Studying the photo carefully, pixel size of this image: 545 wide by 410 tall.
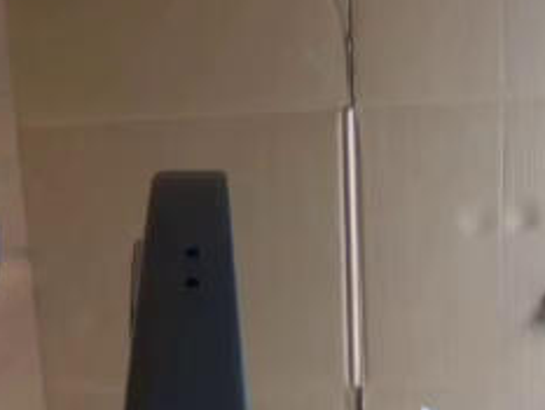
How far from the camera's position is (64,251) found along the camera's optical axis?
1.021m

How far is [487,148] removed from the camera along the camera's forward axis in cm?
100.3

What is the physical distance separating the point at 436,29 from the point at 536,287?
0.361 meters

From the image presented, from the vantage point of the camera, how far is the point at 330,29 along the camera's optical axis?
0.972 metres

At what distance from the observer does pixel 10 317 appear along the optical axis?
0.927 meters

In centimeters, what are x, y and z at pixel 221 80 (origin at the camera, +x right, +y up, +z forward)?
(-6.9, 16.0, 98.0)

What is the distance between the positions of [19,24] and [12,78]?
0.071m

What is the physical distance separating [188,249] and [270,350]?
37.46 inches

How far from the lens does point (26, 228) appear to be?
3.311 ft

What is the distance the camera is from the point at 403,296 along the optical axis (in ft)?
3.387

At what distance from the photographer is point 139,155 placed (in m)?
0.998

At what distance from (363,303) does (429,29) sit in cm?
36.4

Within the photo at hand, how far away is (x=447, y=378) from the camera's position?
3.455 feet

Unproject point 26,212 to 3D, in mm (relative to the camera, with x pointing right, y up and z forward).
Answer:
(-336, -9, 1009)

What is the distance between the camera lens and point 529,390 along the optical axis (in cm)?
105.9

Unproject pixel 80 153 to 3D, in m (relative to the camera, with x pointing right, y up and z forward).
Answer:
(-0.258, 0.069, 0.998)

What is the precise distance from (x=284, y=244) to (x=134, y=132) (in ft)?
0.812

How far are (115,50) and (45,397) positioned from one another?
492mm
